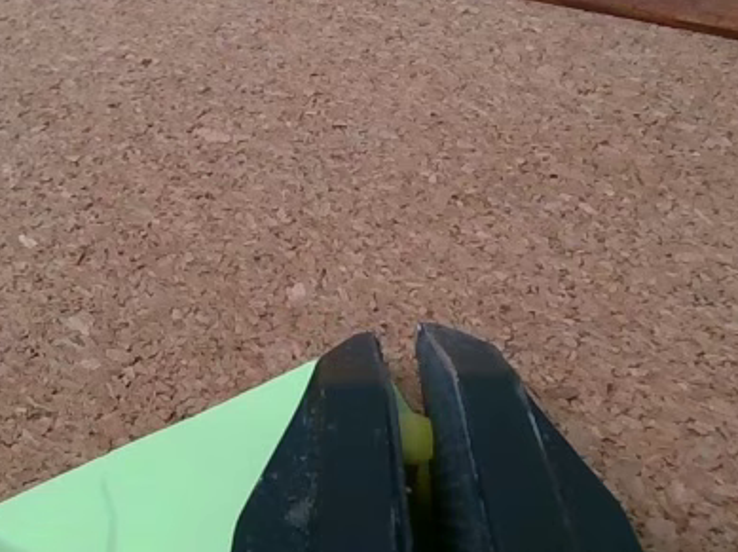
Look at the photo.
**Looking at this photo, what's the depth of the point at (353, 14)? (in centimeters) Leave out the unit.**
17.3

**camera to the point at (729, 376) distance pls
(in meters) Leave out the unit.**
0.104

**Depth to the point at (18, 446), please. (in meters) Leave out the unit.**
0.105

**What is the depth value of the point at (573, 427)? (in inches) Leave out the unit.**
3.9

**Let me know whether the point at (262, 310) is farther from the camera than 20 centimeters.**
No

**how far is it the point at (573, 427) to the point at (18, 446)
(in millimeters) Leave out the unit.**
78

